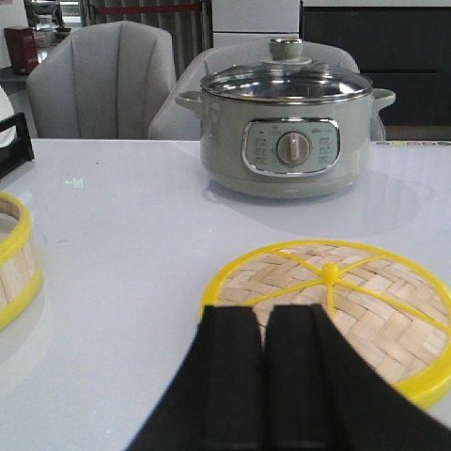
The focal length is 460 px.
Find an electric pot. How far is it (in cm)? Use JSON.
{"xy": [285, 122], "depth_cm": 54.8}
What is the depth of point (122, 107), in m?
1.518
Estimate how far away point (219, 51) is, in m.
1.032
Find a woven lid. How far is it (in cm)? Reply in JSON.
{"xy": [389, 307], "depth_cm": 36.3}
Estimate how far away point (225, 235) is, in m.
0.540
